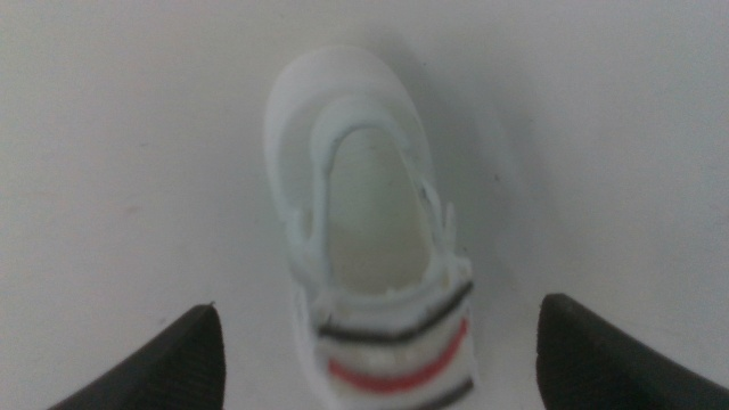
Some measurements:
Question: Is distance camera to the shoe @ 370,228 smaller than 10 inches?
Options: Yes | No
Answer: Yes

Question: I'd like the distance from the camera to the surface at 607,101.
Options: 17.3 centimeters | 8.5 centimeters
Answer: 17.3 centimeters

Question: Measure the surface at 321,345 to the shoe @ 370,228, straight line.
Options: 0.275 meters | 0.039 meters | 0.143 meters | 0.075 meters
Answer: 0.039 meters

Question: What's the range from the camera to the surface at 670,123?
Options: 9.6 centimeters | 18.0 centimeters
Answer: 18.0 centimeters

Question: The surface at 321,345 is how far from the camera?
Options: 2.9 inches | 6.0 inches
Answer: 6.0 inches

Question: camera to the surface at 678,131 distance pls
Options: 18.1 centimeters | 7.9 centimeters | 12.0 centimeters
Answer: 18.1 centimeters

